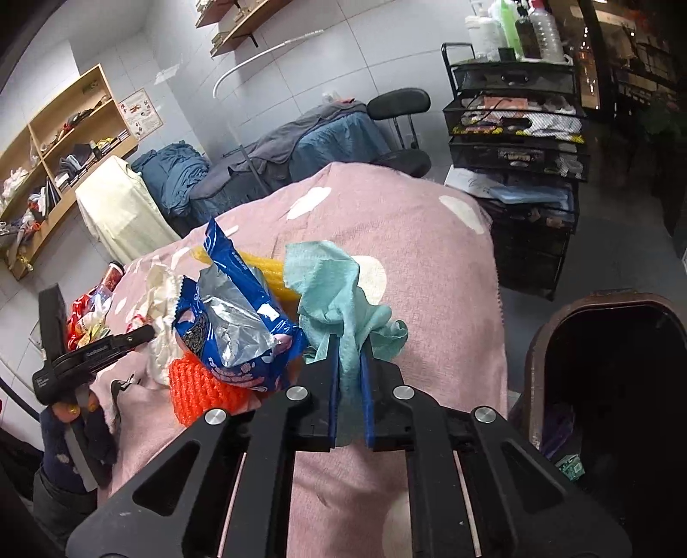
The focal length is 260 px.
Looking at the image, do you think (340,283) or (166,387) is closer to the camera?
(340,283)

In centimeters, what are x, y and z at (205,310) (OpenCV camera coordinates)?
(-8.1, 1.9, 13.4)

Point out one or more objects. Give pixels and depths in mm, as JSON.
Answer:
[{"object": "bin", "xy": [554, 339], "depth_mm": 167}, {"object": "teal cloth", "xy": [339, 296], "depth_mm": 122}]

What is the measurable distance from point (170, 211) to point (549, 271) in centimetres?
223.6

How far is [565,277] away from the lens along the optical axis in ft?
2.738

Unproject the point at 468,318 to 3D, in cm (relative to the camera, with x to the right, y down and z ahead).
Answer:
(8.5, 2.9, 17.2)

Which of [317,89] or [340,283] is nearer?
[340,283]

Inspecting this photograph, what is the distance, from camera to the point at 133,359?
0.961 feet

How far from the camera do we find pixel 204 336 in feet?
0.402

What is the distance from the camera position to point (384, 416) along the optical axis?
0.225 feet

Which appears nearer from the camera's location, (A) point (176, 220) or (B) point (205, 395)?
(B) point (205, 395)

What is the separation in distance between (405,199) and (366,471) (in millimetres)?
246

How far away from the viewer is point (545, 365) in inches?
6.05

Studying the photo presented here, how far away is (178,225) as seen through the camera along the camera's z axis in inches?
65.33

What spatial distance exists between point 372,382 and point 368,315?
0.040m

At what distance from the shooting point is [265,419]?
63mm

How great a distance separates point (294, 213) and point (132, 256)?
1556 mm

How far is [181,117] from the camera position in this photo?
212.7 cm
